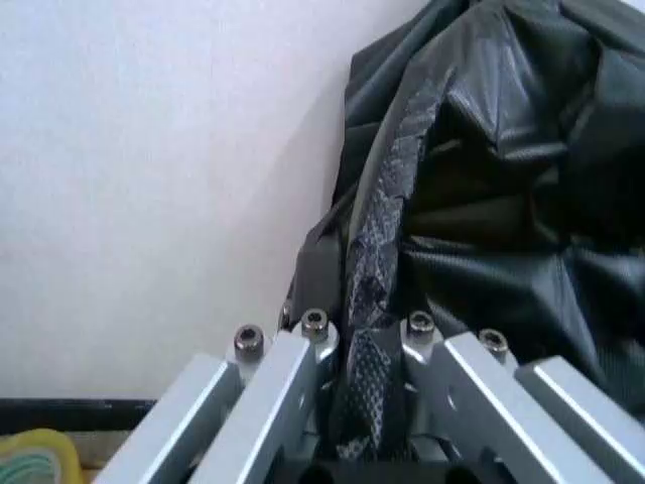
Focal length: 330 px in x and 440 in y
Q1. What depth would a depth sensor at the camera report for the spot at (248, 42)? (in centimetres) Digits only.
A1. 32

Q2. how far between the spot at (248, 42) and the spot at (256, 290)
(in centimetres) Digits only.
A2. 23

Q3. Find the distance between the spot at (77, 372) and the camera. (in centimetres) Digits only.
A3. 46

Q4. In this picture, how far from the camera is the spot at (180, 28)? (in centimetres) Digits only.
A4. 31

